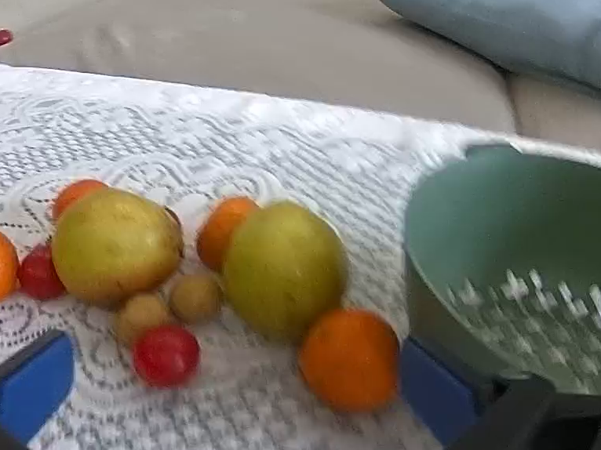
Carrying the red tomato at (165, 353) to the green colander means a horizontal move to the right in the frame.
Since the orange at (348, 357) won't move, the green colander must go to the left in the image to meet it.
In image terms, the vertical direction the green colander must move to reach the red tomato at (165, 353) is down.
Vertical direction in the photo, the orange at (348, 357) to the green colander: up.
